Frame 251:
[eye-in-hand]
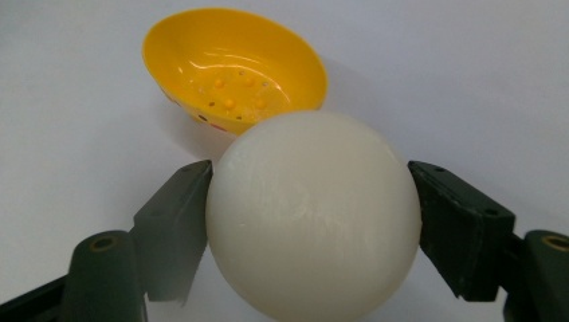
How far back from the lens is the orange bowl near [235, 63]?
About 20.6 centimeters
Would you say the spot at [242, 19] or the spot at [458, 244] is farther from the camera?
The spot at [242, 19]
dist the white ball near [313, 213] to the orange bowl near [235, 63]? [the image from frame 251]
About 16.5 centimeters
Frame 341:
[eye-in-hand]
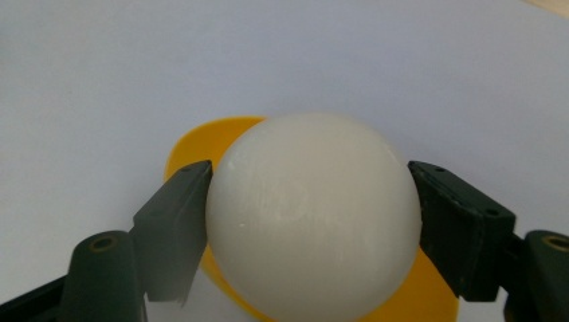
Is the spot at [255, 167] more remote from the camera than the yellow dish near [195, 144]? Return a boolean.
False
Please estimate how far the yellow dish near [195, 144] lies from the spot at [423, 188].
About 9.9 centimeters
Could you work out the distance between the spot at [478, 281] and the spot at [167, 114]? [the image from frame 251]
About 22.2 centimeters
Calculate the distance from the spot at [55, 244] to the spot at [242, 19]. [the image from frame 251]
About 19.4 centimeters
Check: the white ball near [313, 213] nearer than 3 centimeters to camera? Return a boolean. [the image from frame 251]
False
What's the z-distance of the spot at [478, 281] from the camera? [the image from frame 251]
About 6.8 centimeters
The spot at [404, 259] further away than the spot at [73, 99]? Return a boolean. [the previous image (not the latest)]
False
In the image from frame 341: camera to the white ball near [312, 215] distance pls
About 6.7 centimeters
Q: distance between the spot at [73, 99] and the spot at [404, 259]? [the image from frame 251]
About 28.5 centimeters
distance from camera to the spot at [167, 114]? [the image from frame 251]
About 23.0 centimeters
